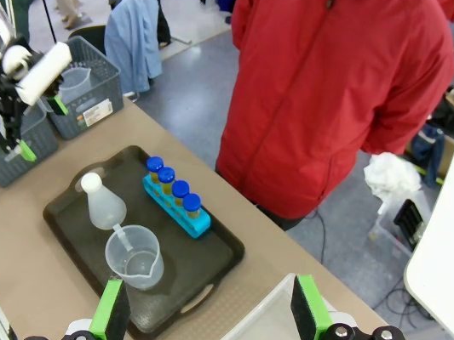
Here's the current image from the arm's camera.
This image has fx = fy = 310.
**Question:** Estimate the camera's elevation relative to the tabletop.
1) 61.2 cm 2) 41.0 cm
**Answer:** 1

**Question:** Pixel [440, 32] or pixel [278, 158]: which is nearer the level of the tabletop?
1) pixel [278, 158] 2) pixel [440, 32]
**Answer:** 1

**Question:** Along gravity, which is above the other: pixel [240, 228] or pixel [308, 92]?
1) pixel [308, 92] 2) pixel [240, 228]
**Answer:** 1

